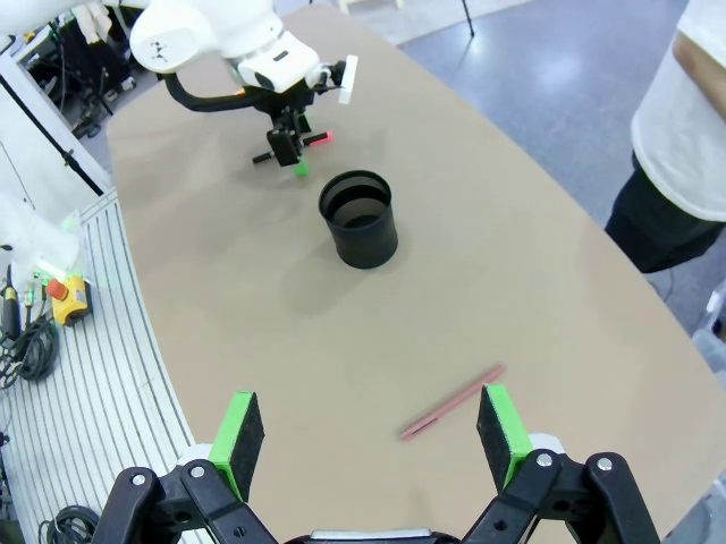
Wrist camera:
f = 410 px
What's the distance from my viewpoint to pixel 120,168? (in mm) About 692 millimeters
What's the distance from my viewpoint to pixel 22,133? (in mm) About 1090 millimeters
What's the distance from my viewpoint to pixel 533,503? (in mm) About 76 millimeters
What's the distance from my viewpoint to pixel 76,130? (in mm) About 2225 millimeters
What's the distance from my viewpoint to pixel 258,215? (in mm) About 587 millimeters
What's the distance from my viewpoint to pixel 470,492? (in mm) About 396 millimeters
